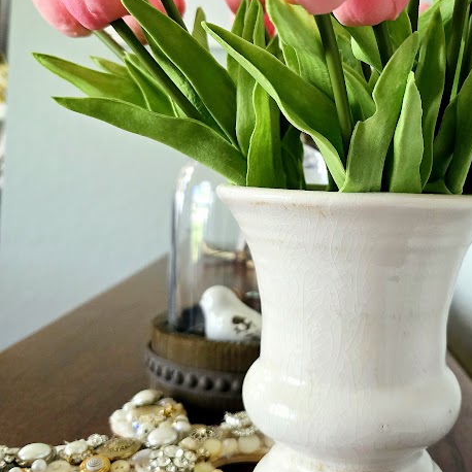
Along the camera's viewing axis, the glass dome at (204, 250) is 79.1 centimetres out.
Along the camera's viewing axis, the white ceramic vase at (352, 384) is 46.3 centimetres out.
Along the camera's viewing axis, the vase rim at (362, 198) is 43.5 centimetres out.
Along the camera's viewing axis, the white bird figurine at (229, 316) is 69.0 centimetres out.
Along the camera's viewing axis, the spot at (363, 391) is 46.2 centimetres out.
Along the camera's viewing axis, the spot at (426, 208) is 43.8 centimetres out.
